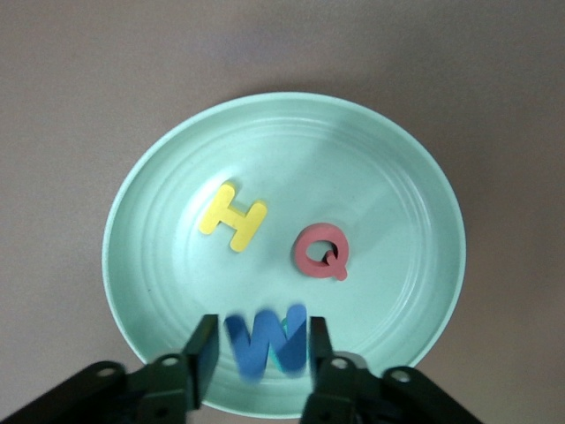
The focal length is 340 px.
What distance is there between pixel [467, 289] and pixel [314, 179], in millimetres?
131 mm.
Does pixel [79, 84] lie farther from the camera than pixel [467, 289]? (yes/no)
No.
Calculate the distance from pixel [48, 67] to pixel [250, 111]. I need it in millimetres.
108 mm.
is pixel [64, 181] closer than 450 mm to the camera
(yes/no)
Yes.
